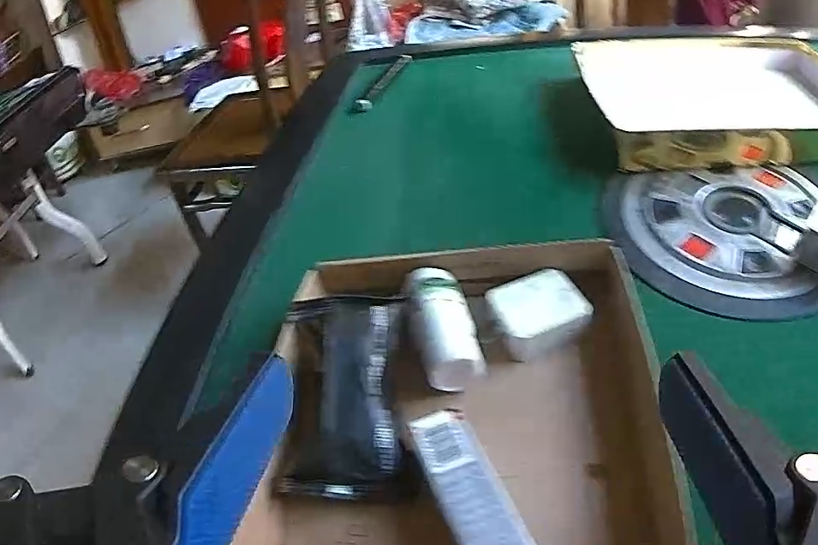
<question>Counting pixel columns from the left edge, does the cardboard box at <638, 323> come after the middle column?</question>
<answer>yes</answer>
<question>For someone looking through this camera's viewfinder, is the cardboard box at <638, 323> on their left or right?</question>
<answer>right</answer>
<question>Would the small white case at <537, 314> sit on the right once the photo is rotated through 180 degrees?</question>
<answer>no</answer>
